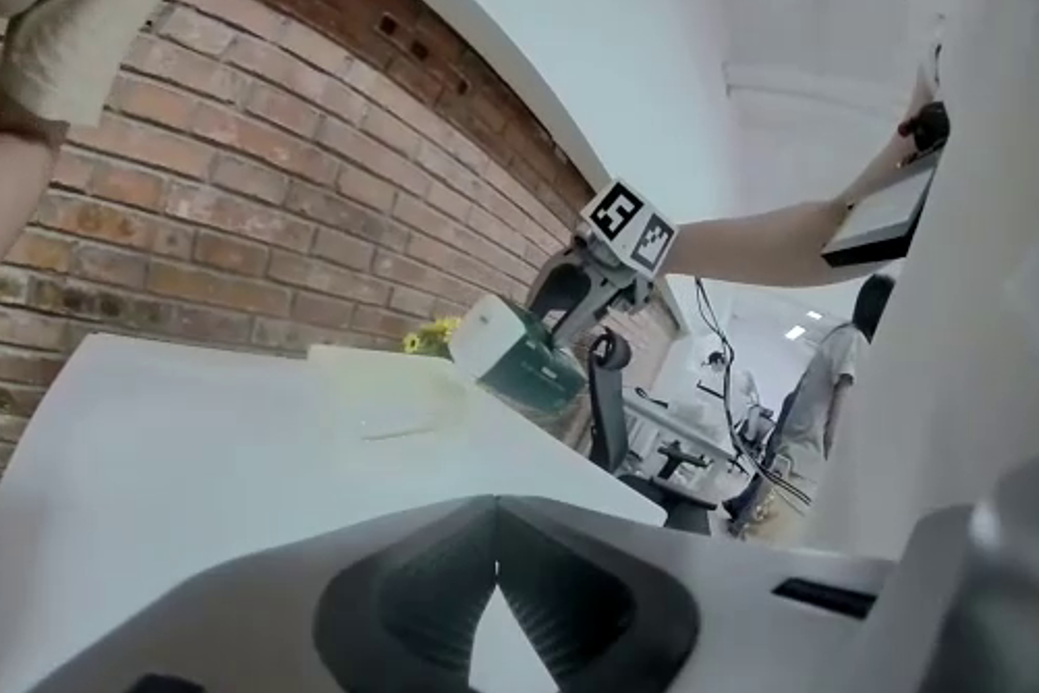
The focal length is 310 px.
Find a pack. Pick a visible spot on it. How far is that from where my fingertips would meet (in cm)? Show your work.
Where the fingertips would meet: pixel (521, 488), depth ~ 11.0 cm
Pack: pixel (517, 359), depth ~ 30.4 cm
Ahead = object depth - fingertip depth = 30.4 - 11.0 = 19.4 cm
Right of the fingertips ~ 0.9 cm
Down from the fingertips ~ -3.8 cm
Total distance = sqrt(ahead**2 + right**2 + down**2) = sqrt(19.4**2 + 0.9**2 + (-3.8)**2) = 19.8 cm
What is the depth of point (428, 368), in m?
0.468
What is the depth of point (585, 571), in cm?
6.4
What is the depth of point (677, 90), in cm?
92.5
